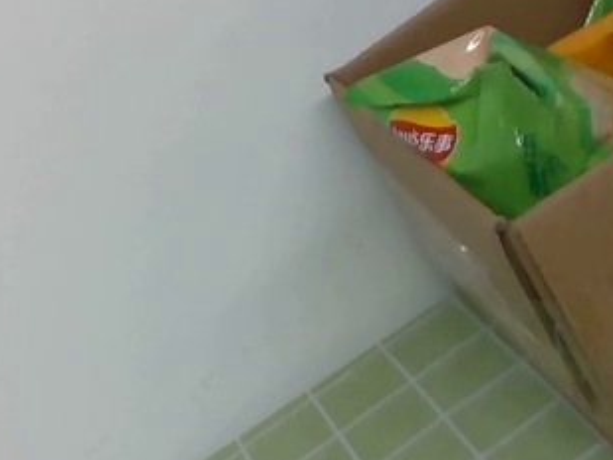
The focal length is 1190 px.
1. depth from camera for the spot at <467, 60>
It's 0.485 m away.
2. How far do you reckon the spot at <14, 445> is from the spot at <467, 60>?
That's roughly 0.342 m.
3. What distance separates the spot at <366, 395> from the camera?
0.661 m.
4. So is the spot at <14, 445> further from the camera than 0.31 m, would you say?
yes
